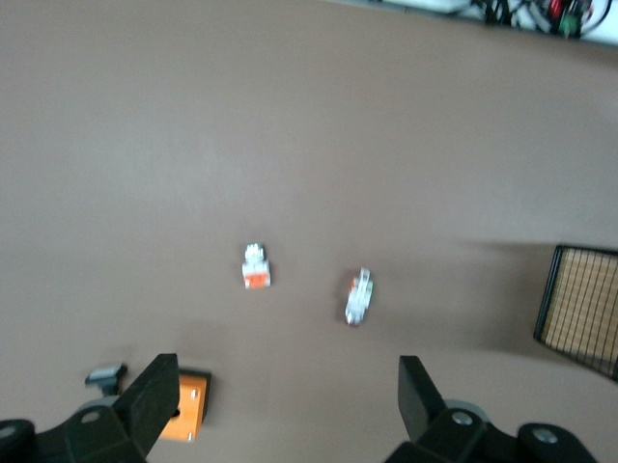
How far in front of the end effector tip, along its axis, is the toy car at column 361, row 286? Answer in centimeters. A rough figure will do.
38 centimeters
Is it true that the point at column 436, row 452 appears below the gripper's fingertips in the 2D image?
Yes
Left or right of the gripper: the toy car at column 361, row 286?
Right
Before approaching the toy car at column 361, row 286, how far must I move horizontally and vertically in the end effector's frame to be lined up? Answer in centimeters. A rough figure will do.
Right: 8 centimeters, then down: 5 centimeters
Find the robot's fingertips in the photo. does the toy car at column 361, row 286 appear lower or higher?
Higher
